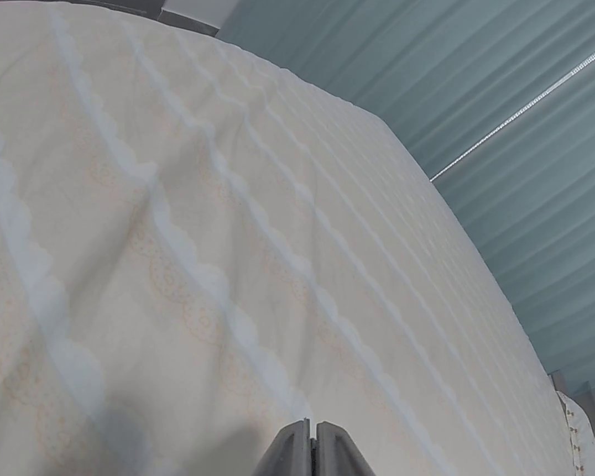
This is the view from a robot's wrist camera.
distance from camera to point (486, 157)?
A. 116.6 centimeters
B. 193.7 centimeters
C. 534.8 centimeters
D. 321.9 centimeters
A.

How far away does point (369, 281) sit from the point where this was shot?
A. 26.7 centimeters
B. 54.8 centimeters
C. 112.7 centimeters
A.

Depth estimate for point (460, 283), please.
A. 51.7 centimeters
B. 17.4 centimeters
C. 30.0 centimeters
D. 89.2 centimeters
A.

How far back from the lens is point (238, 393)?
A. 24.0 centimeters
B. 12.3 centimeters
B.

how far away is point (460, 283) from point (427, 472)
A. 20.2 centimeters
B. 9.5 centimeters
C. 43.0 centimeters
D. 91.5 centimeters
C.

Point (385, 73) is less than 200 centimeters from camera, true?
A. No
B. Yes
B.

